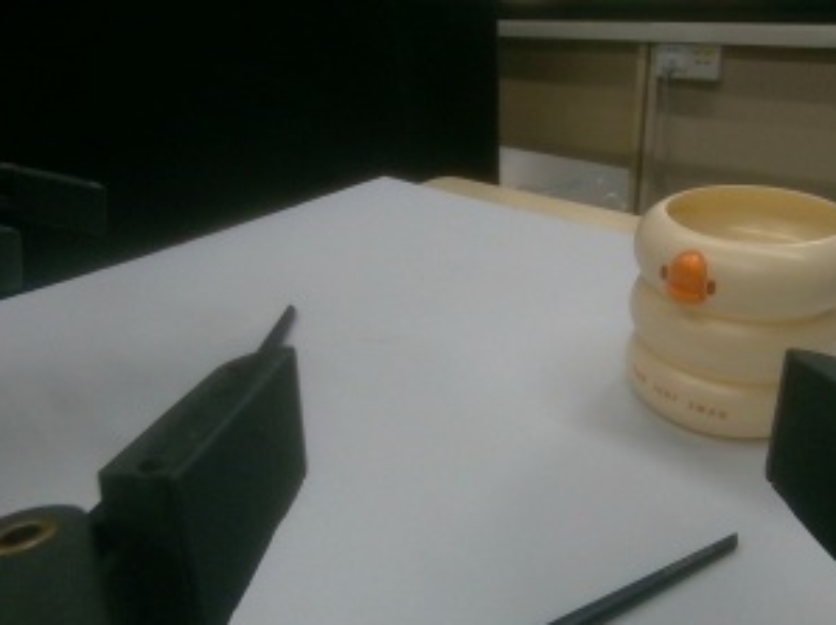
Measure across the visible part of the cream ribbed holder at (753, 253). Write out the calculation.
Real size ≈ 12.9 cm
Edge pixels: (744, 438), (758, 186)
Size in the image = √((758 − 744)² + (438 − 186)²) = 252 px
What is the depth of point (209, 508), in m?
0.070
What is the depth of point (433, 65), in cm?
124.5
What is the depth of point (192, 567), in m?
0.067
